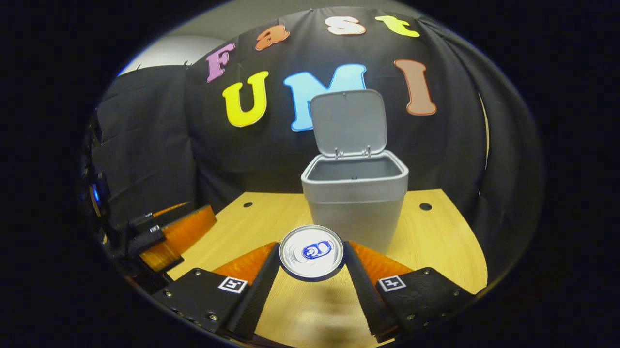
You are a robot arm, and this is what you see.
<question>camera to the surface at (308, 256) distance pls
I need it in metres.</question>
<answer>It's 0.124 metres away.</answer>
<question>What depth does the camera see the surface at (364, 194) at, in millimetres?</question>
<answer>Somewhere near 235 millimetres.</answer>
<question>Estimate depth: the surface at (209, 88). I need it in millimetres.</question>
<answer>Its depth is about 635 millimetres.</answer>
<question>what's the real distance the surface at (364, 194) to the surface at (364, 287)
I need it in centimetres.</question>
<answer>Looks like 17.8 centimetres.</answer>
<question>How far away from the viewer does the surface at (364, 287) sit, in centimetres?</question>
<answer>Around 7.2 centimetres.</answer>
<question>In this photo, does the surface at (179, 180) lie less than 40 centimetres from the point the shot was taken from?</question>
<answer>No</answer>
